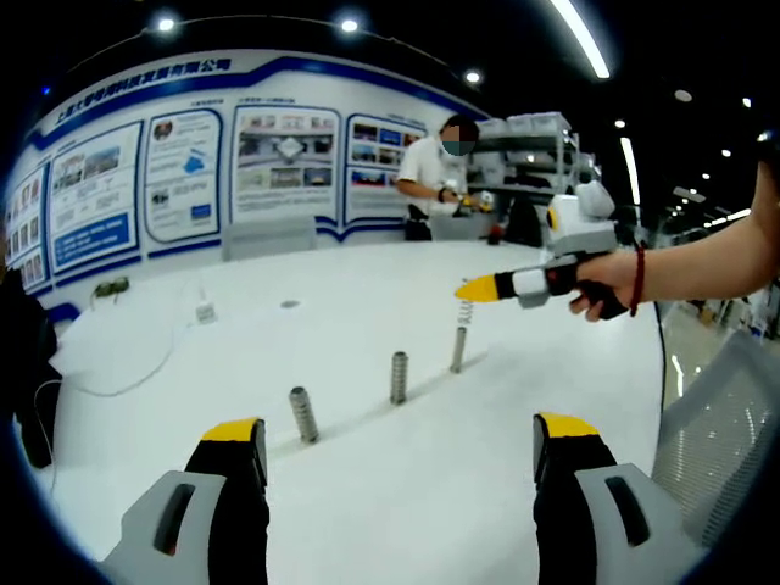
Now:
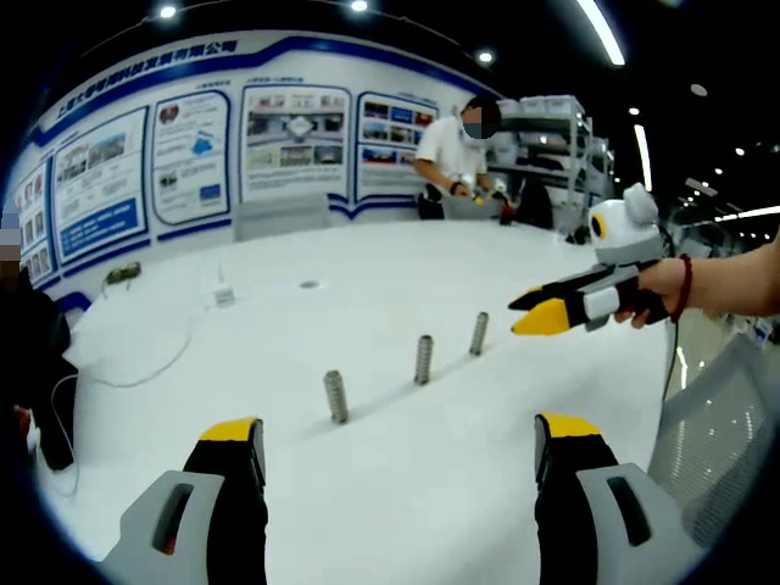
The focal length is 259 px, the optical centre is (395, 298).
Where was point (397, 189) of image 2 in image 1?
[386, 212]
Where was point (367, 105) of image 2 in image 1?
[356, 127]
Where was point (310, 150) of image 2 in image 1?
[299, 172]
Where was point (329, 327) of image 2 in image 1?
[306, 346]
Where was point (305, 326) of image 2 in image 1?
[282, 344]
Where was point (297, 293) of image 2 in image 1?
[277, 312]
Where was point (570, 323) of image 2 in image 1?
moved
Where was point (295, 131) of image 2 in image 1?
[285, 152]
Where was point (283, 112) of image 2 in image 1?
[273, 133]
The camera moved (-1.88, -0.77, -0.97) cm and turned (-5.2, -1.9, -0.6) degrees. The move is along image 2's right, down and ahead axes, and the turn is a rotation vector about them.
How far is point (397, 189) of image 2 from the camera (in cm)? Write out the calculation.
Same point in image 1: (386, 212)
Lens distortion: small
Without the rotation = (386, 212) rotated by (5.2, 1.9, 0.6) degrees = (395, 185)
Disparity in y = 185 - 189 = -4 px, too small to triangulate
Estimated depth ≈ 244.7 cm
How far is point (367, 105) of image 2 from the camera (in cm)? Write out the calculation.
Same point in image 1: (356, 127)
Lens distortion: too large to triangulate
Estimated depth ≈ 188.5 cm
